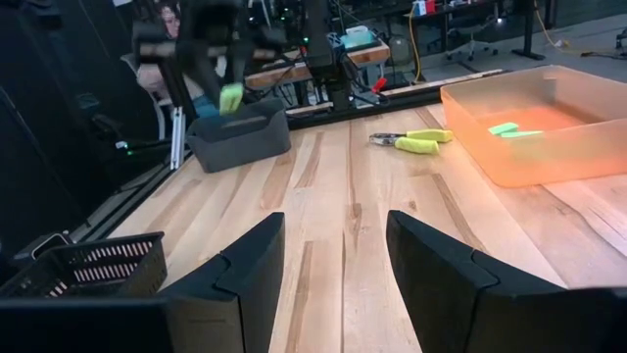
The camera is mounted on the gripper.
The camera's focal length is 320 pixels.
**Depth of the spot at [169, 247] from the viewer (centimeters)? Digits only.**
42.1

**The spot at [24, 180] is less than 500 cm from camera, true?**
Yes.

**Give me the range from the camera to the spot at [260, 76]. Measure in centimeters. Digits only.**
166.3

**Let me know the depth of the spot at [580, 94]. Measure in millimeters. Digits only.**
477

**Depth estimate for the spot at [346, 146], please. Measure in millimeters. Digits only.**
587

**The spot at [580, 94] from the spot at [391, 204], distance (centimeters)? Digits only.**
35.4

